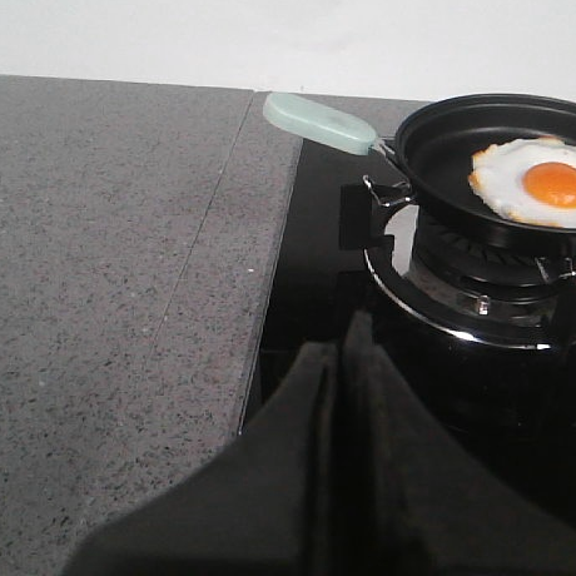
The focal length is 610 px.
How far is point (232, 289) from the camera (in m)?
0.390
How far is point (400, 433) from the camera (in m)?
0.084
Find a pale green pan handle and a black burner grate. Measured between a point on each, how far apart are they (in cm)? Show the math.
Pale green pan handle: at (319, 122), depth ≈ 34.4 cm
Black burner grate: at (498, 277), depth ≈ 36.4 cm
Gap across the image ≈ 13.7 cm
Depth gap = 36.4 - 34.4 = 2.0 cm
Distance = √(gap across the image² + depth gap²) = √(13.7² + 2.0²) = 13.8 cm
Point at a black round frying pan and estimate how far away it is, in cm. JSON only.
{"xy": [446, 160], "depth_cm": 40.9}
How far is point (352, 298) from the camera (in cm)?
38.4
